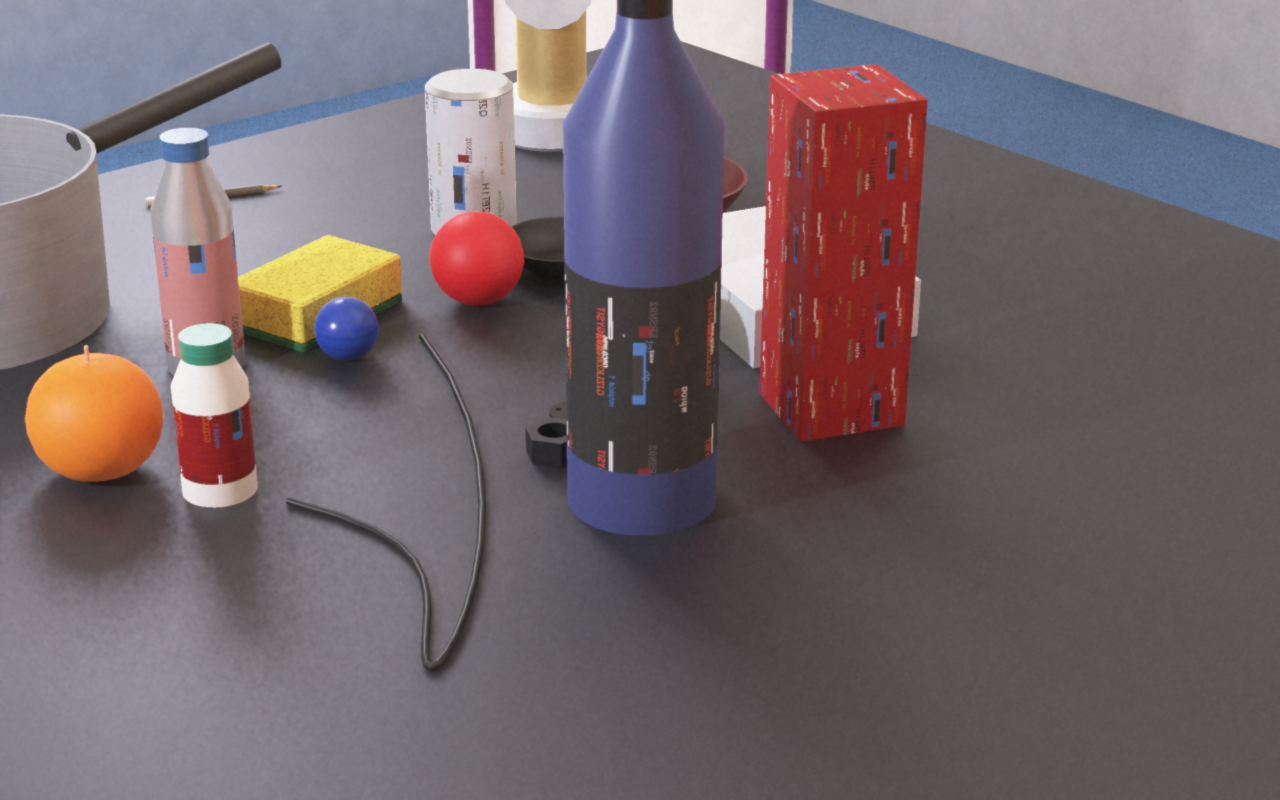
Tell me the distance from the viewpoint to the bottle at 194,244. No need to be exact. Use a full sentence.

The camera depth at the bottle at 194,244 is 1.3 m.

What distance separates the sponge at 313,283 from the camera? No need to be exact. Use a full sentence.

The sponge at 313,283 appears at a camera distance of 1.4 m.

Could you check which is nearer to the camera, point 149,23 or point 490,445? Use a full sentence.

Point 149,23 and point 490,445 differ in depth, and the closer of them is point 490,445.

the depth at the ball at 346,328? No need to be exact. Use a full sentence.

The distance from the camera to the ball at 346,328 comes out to 1.4 m.

